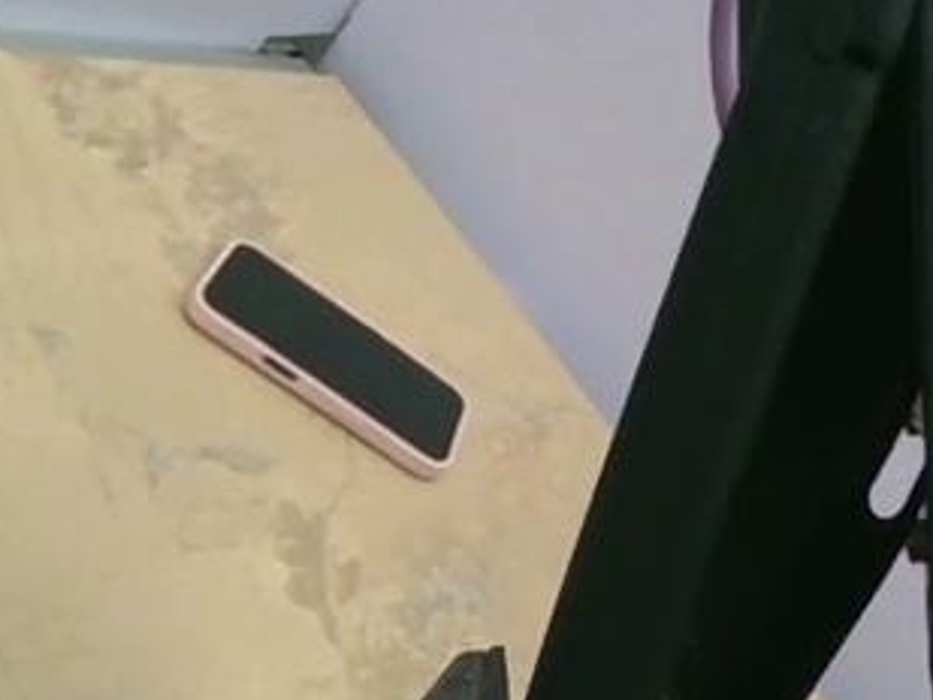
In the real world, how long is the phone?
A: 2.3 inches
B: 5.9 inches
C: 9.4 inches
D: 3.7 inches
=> B: 5.9 inches
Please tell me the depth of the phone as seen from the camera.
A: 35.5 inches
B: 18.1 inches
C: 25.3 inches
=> C: 25.3 inches
